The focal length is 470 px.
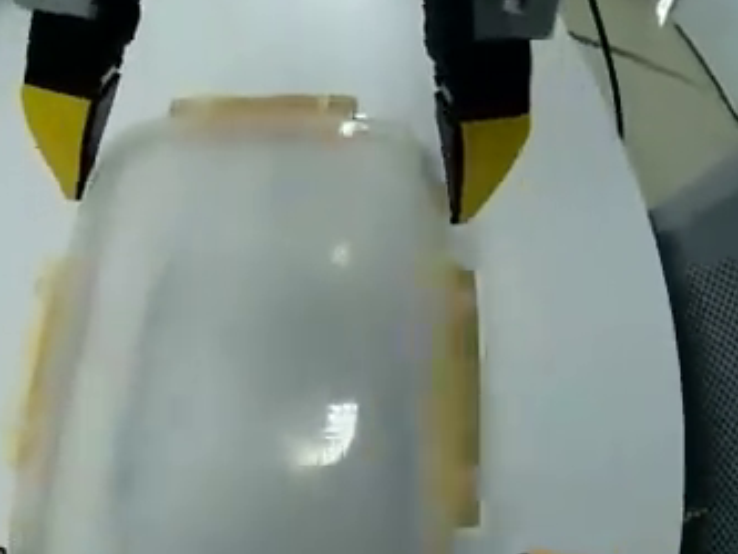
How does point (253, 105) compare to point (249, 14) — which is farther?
point (249, 14)

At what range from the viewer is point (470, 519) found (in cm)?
15.8

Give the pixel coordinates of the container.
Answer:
(247, 435)

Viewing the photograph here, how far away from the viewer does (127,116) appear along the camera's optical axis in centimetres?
23.3

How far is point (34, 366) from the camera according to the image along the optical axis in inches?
6.38

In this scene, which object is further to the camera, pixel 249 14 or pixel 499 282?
pixel 249 14

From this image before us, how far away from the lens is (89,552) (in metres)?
0.13

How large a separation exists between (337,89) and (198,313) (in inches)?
6.04

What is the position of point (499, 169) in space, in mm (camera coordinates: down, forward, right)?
(-30, 127, 37)

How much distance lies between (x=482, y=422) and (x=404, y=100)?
0.561 feet

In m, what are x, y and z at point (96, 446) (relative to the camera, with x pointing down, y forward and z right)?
(0.061, 0.142, -0.098)

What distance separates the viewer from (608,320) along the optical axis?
20.1 centimetres

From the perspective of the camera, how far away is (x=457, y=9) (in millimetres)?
93

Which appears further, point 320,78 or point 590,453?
point 320,78

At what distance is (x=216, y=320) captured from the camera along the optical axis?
0.533 feet

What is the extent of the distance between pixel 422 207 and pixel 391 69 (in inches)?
4.05

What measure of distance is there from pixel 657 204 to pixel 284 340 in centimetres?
22.8

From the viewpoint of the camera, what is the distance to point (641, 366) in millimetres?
193
